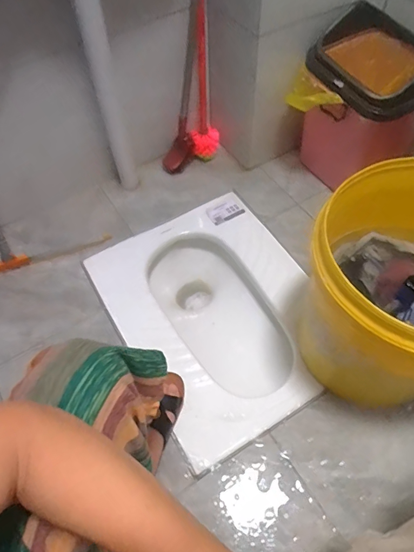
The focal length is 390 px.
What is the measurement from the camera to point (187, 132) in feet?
3.422

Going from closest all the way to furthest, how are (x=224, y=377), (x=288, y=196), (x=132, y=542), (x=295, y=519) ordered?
1. (x=132, y=542)
2. (x=295, y=519)
3. (x=224, y=377)
4. (x=288, y=196)

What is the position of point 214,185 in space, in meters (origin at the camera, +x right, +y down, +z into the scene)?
(0.019, -0.241, 1.049)

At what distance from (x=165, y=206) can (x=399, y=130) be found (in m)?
0.597

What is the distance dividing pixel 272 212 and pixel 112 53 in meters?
0.512

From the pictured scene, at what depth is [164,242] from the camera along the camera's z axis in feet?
3.135

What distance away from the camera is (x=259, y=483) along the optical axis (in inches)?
26.62

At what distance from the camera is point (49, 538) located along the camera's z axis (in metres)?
0.322

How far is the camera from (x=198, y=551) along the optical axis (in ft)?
0.827

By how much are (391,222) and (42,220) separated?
0.772 m

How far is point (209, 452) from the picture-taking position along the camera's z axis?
70.6 centimetres

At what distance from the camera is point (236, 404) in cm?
75.1

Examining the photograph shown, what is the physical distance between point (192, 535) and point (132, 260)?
0.721m

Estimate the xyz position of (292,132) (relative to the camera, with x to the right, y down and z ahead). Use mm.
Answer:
(222, -375, 1025)

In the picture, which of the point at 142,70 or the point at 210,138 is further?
the point at 210,138

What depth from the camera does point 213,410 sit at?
744 millimetres

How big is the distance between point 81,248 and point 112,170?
0.234 meters

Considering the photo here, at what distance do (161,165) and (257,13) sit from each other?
434mm

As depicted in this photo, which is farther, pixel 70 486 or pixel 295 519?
pixel 295 519

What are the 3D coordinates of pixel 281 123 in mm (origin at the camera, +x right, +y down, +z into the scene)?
(189, -387, 999)

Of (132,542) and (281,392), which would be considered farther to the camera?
(281,392)

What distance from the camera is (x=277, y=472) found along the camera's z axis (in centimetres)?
68.6

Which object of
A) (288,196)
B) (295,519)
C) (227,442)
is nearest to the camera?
(295,519)
